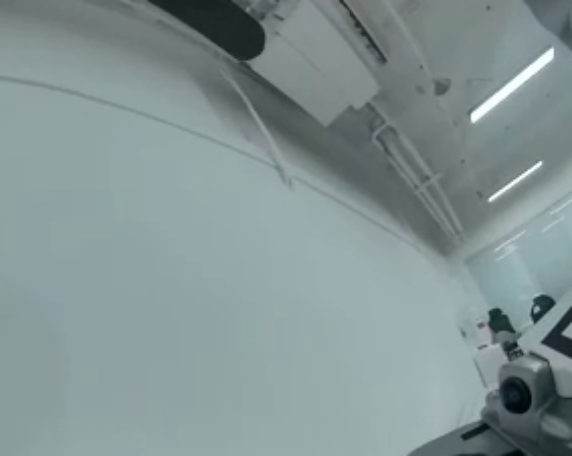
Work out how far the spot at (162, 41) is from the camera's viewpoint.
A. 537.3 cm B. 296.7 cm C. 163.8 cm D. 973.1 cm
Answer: C. 163.8 cm
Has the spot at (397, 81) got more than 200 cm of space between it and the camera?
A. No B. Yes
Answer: B. Yes
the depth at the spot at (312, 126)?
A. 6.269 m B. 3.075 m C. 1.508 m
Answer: B. 3.075 m
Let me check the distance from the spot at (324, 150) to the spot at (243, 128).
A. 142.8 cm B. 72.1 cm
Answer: A. 142.8 cm
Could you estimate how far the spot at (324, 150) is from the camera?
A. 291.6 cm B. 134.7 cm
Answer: A. 291.6 cm
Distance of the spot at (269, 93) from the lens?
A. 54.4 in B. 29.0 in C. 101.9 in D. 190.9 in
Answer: C. 101.9 in
